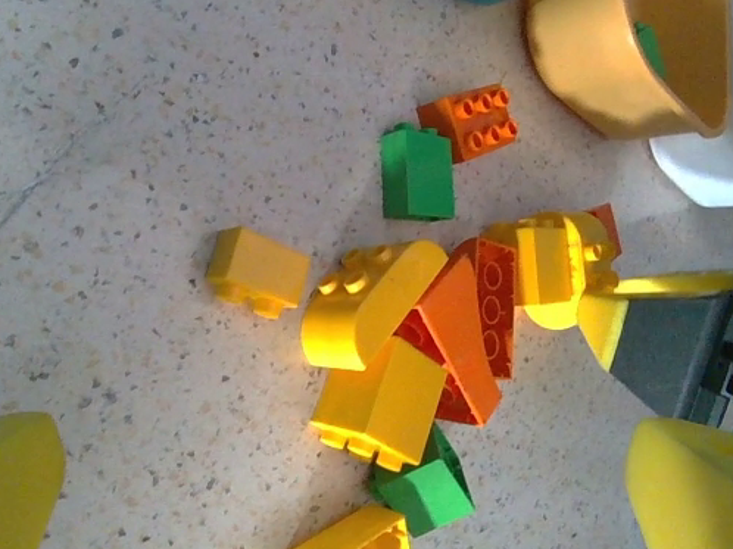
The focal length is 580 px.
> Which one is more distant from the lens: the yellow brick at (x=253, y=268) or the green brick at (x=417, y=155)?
the green brick
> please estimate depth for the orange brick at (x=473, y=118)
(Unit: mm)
around 275 millimetres
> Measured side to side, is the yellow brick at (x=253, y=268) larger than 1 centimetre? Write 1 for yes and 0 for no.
1
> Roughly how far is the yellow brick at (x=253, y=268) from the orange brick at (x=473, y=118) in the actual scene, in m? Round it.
around 0.14 metres
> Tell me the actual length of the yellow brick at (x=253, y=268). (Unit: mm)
around 34 millimetres
